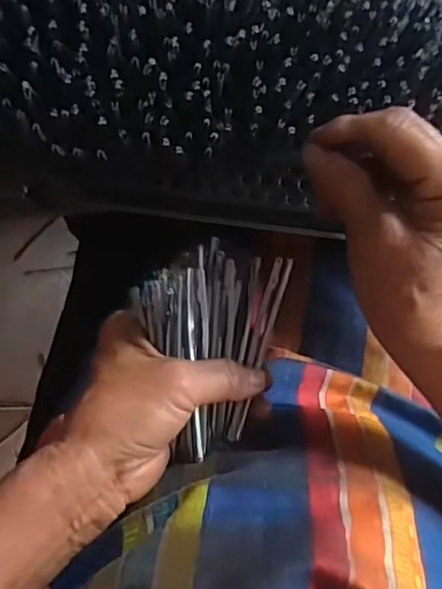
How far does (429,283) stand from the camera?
27.5cm

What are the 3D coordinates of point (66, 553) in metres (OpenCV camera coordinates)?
(-0.077, 0.129, 0.292)

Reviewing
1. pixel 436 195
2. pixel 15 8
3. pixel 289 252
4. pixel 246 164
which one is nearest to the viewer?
pixel 436 195

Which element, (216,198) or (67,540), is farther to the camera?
(216,198)

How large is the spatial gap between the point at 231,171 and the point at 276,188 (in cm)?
2.9

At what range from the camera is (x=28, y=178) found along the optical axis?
1.171 feet

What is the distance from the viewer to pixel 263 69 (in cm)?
33.4

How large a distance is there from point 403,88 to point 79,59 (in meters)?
0.175

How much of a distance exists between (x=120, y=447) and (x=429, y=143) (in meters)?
0.197

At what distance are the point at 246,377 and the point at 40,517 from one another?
0.122m

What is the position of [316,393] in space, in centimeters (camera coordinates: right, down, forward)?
(6.4, 6.7, 40.4)

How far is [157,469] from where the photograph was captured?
0.315 meters

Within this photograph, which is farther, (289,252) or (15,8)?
(289,252)

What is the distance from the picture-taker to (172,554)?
0.262 metres

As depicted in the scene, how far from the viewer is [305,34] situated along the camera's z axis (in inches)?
13.30

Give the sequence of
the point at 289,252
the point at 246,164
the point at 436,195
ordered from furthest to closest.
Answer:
the point at 289,252 > the point at 246,164 > the point at 436,195

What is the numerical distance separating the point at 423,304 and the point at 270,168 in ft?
0.443

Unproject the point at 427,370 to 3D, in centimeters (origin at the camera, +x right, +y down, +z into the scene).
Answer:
(10.1, 3.7, 29.3)

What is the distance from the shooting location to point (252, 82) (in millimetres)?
335

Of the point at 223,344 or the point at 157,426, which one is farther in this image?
the point at 223,344

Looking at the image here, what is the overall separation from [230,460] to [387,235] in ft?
0.460

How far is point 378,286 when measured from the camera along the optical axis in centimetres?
28.6

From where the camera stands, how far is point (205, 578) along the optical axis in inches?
9.82
